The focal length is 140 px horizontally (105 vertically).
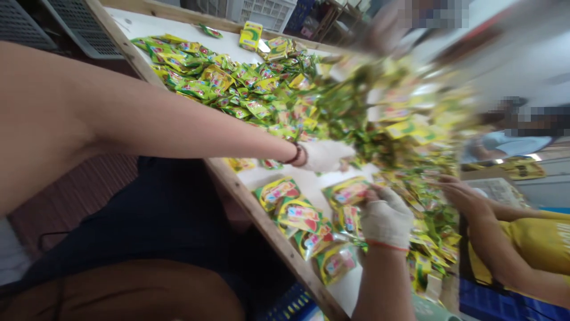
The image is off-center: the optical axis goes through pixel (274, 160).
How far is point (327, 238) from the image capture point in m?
0.27

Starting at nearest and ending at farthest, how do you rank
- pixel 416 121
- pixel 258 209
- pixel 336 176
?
pixel 258 209
pixel 336 176
pixel 416 121

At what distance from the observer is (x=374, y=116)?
0.43 m

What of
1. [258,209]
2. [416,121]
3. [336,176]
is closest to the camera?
[258,209]

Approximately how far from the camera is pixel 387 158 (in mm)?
502

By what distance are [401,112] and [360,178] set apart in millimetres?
350

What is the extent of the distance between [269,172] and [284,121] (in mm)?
166

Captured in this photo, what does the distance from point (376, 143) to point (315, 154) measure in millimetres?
406

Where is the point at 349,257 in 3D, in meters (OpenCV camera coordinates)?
(0.146, 0.251, 0.273)

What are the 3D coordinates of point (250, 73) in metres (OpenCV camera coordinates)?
(-0.058, -0.279, 0.344)

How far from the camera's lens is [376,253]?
0.22 metres

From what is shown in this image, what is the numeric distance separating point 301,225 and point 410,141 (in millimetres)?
454

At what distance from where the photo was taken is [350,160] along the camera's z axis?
16.61 inches

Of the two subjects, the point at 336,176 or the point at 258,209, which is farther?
the point at 336,176

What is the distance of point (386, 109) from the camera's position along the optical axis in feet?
1.39

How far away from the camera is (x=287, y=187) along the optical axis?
279mm

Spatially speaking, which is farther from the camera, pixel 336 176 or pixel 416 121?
pixel 416 121

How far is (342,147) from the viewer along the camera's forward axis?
24.4 cm

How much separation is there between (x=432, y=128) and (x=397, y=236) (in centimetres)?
46.3

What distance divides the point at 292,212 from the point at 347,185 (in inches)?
4.91

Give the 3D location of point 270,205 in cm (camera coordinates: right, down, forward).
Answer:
(-0.6, 10.8, 24.9)

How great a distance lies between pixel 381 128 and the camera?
0.44 meters
